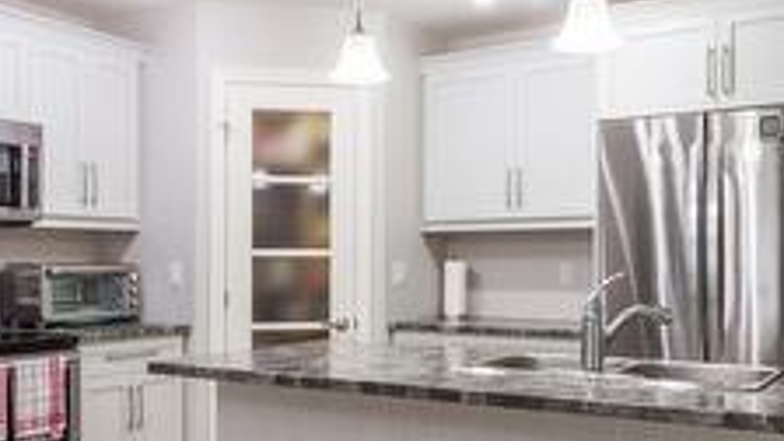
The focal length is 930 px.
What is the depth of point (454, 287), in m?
4.98
